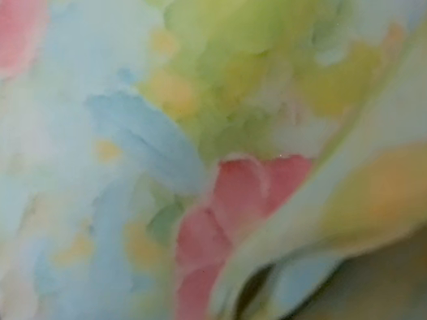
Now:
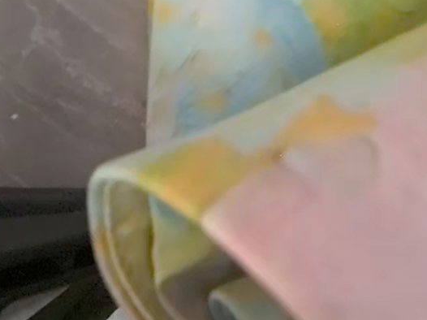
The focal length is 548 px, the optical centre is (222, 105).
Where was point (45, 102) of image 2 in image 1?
out of view
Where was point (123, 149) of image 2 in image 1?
out of view
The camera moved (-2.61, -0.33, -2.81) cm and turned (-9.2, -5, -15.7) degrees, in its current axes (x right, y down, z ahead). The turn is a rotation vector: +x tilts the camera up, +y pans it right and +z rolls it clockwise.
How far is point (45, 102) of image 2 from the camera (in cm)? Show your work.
In image 1: out of view, so can't triangulate
Depth by eye ≈ 16.2 cm
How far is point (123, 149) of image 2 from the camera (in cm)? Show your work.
In image 1: out of view, so can't triangulate
Depth by eye ≈ 16.0 cm
